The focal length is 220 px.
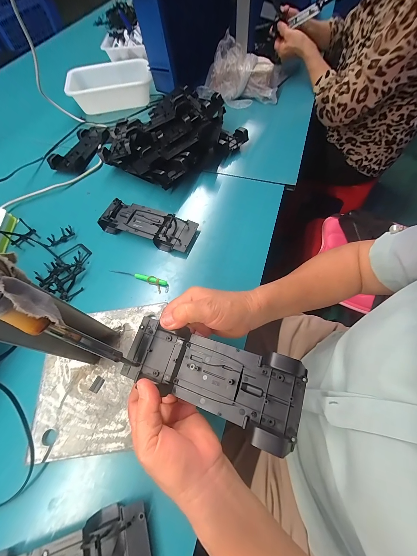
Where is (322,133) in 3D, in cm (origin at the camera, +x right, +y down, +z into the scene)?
(41.7, -52.8, 80.8)

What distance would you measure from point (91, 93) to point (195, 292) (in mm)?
701

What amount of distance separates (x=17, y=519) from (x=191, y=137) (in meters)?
0.661

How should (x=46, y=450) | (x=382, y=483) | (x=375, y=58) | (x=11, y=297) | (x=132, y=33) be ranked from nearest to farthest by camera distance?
1. (x=11, y=297)
2. (x=382, y=483)
3. (x=46, y=450)
4. (x=375, y=58)
5. (x=132, y=33)

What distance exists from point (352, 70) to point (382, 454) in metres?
0.911

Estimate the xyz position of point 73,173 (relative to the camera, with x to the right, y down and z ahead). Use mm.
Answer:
(-323, -249, 530)

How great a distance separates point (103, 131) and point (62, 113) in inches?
5.47

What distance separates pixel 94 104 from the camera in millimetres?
649

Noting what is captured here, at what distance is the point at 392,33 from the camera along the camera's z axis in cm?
56.8

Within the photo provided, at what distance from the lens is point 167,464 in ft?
0.646

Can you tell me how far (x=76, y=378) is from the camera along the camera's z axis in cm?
32.9

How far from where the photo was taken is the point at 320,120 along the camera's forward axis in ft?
2.368

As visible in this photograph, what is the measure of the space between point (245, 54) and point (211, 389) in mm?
901

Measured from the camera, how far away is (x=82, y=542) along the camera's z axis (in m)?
0.238

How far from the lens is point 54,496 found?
0.891 feet

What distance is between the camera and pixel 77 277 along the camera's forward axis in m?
0.415

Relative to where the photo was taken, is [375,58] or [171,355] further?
[375,58]

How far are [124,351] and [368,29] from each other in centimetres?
108.1

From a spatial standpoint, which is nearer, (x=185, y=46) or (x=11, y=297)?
(x=11, y=297)

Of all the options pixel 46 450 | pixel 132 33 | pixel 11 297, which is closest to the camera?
pixel 11 297

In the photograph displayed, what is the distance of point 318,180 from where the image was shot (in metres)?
0.903

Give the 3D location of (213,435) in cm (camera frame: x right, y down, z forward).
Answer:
(0.5, 16.5, 23.2)

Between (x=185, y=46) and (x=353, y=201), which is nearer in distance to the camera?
(x=185, y=46)
